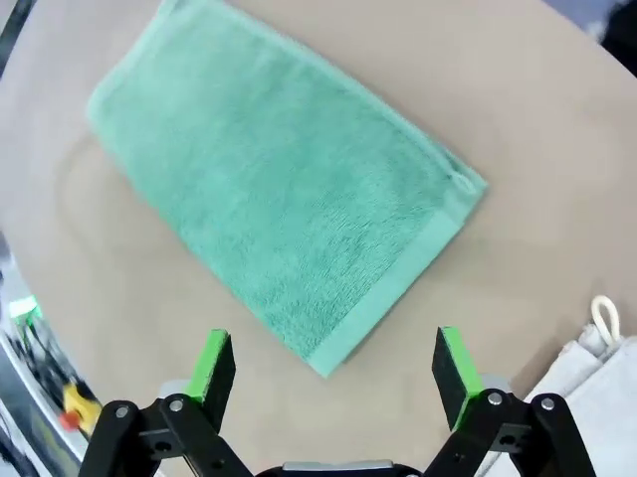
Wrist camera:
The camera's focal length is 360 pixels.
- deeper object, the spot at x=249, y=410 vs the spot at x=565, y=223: the spot at x=249, y=410
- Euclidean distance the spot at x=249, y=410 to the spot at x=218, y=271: 4.9 inches
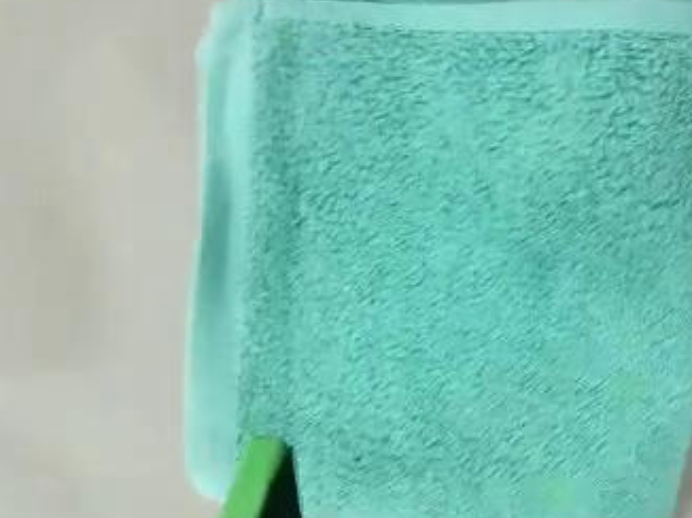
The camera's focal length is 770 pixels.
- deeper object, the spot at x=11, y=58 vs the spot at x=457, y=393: the spot at x=11, y=58
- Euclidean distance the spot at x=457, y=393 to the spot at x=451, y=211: 2.2 inches
